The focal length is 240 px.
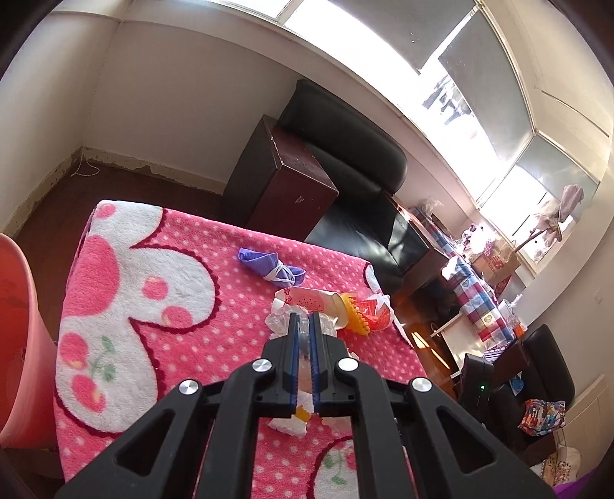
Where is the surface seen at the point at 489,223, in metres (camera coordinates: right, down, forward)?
(1.842, -0.375, 1.825)

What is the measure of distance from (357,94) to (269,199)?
0.899 m

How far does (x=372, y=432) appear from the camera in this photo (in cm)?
4.9

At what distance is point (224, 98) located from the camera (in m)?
0.904

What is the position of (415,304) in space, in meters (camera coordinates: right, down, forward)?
(0.894, 0.355, 1.769)

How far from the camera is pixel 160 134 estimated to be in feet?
3.064

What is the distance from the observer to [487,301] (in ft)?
3.940

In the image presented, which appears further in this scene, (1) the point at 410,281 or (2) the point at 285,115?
(1) the point at 410,281

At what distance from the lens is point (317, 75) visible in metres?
0.891

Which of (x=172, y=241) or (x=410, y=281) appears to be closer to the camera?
(x=172, y=241)

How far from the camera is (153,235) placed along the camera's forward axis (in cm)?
25.3

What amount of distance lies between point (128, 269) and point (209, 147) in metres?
1.120

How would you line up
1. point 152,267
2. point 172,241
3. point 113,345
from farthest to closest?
point 172,241, point 152,267, point 113,345

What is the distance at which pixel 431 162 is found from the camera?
1.448 meters

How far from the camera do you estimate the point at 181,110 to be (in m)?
0.878

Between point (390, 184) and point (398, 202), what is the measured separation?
0.129 meters

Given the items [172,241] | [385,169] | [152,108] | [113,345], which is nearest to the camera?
[113,345]

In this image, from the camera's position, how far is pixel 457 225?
2.143 meters

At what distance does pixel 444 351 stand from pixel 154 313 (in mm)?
1895

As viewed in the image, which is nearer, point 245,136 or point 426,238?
point 426,238

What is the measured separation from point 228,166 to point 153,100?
0.588m

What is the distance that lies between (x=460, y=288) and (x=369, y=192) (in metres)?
0.938

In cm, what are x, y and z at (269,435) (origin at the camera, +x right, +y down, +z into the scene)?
(-3.4, 16.7, 18.0)
